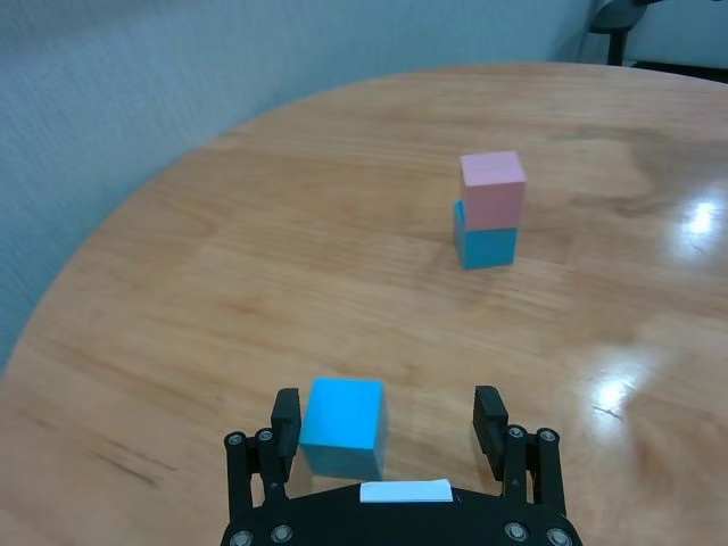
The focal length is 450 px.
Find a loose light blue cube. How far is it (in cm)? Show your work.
Position in the image: (339, 427)
Endpoints: (340, 477), (345, 378)
Size in pixels = sqrt((345 - 340)^2 + (477 - 378)^2) = 99 px
Actual size: about 4.1 cm
Depth = focal length * actual size / size in pixels = 450 * 4.1 / 99 = 18.6 cm
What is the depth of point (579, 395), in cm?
20.1
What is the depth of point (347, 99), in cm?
47.0
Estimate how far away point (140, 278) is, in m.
0.305
